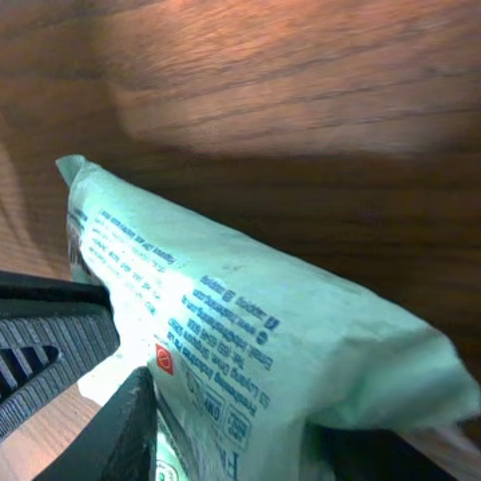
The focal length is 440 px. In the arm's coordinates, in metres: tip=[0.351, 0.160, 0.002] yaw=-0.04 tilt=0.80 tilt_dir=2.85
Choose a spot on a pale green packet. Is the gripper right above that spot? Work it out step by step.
Pale green packet: at (279, 353)
Spot straight below the gripper: (217, 397)
Error right in the picture: about 0.023 m
Error up in the picture: about 0.024 m
Picture right, in the arm's axes = (cos(yaw), sin(yaw)) = (cos(-0.04), sin(-0.04)) = (0.999, -0.040)
Picture up, in the arm's axes = (-sin(yaw), cos(yaw)) = (0.040, 0.999)
Move = error right * picture right + error up * picture up = 0.023 * (0.999, -0.040) + 0.024 * (0.040, 0.999) = (0.024, 0.023) m
Target = tip + move = (0.351, 0.160) + (0.024, 0.023) = (0.375, 0.183) m
Length of the move = sqrt(0.024^2 + 0.023^2) = 0.033 m
Lined up (within 0.02 m)? 0.033 >= 0.02, so no
